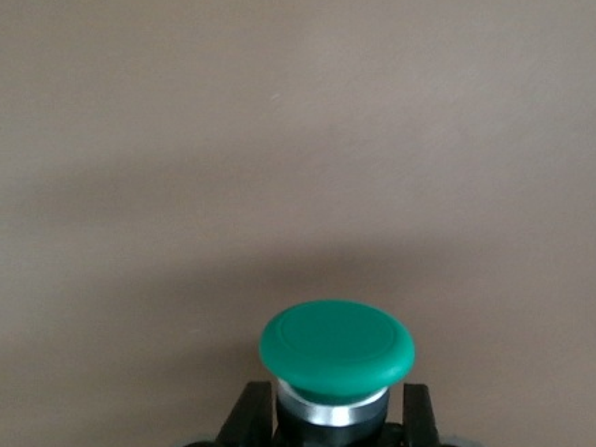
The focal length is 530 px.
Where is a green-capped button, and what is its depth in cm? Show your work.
Pixel: (333, 348)
Endpoints: (261, 351), (413, 346)
Apparent span = sqrt((413 - 261)**2 + (351 - 346)**2) = 152 px
Real span ~ 3.8 cm
Depth = focal length * real span / apparent span = 530 * 3.8 / 152 = 13.2 cm
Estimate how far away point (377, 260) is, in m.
0.35
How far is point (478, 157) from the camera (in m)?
0.34
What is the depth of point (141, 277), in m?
0.35
